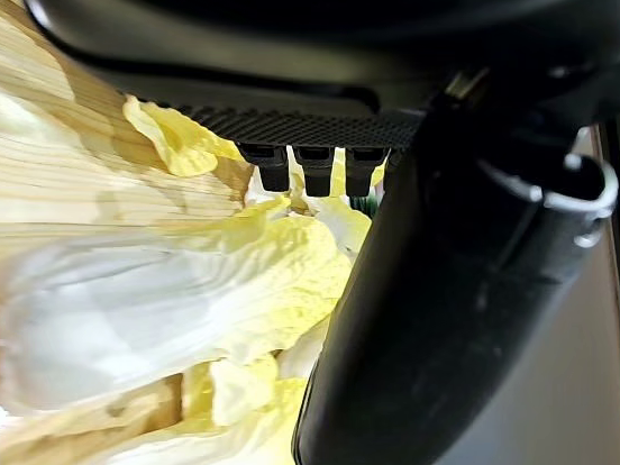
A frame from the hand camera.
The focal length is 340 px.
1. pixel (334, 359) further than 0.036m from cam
yes
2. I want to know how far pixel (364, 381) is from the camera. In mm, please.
64mm
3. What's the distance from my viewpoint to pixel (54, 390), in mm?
125mm
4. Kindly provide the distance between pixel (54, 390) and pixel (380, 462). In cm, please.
11.3cm
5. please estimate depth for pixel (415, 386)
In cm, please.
6.2cm
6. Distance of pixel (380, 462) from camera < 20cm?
yes
